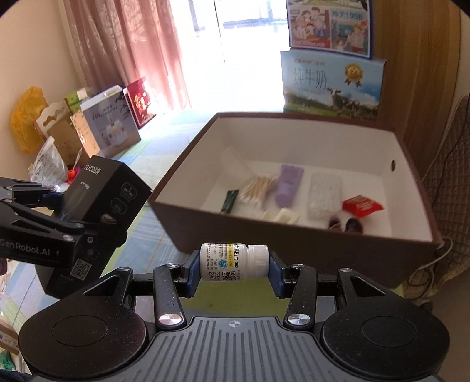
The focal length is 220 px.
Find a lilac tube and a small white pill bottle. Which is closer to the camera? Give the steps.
Lilac tube: pixel (291, 174), depth ≈ 39.8 cm
Small white pill bottle: pixel (235, 261), depth ≈ 12.6 cm
Comparison: 12.6 < 39.8
Answer: small white pill bottle
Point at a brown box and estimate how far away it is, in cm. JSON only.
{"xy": [372, 162], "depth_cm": 36.3}
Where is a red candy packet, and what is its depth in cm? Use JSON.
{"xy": [359, 206], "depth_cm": 29.5}
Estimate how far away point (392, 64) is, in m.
0.443
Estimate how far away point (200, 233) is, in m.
0.264
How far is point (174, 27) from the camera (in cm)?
107.3
